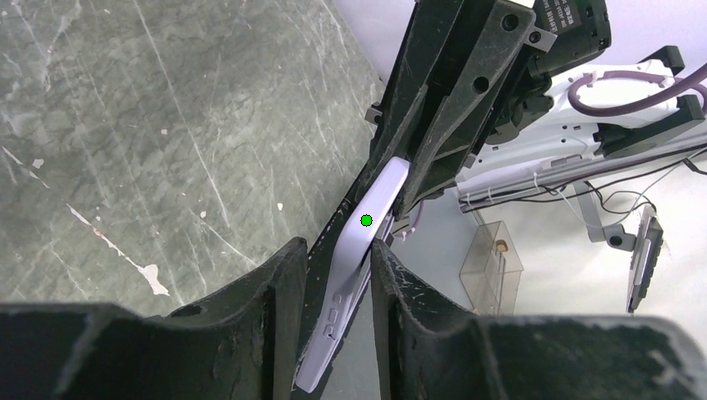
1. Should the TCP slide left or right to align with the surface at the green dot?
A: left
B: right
B
